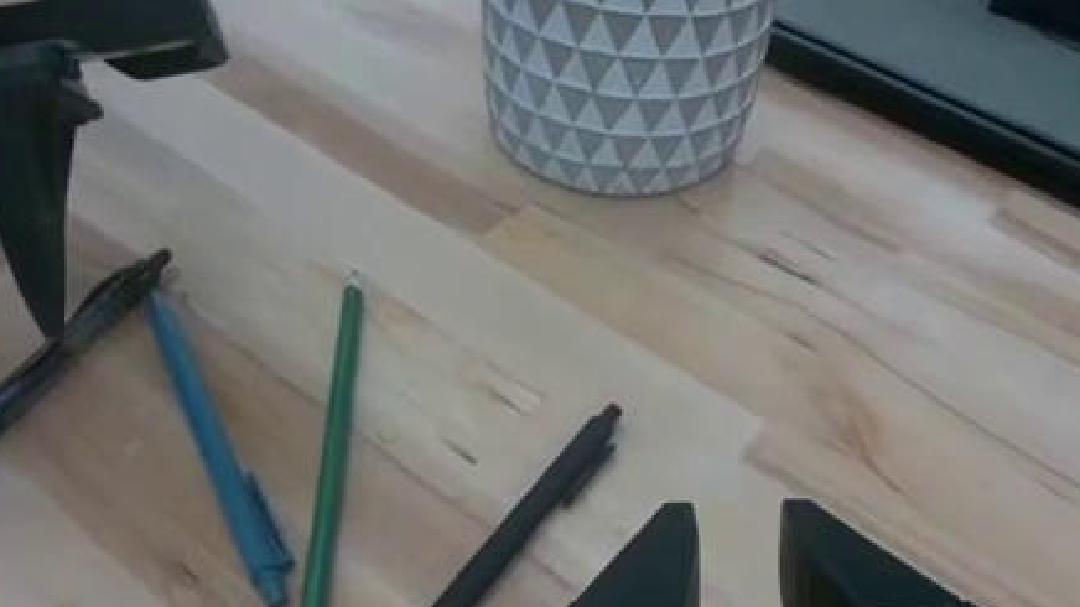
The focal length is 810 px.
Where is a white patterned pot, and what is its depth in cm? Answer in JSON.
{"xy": [627, 23], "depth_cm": 31.1}
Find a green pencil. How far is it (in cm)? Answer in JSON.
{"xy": [343, 387], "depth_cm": 29.0}
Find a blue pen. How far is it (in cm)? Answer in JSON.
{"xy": [248, 514], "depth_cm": 25.3}
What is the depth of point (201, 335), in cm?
30.2
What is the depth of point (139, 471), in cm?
26.3
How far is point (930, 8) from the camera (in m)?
2.565
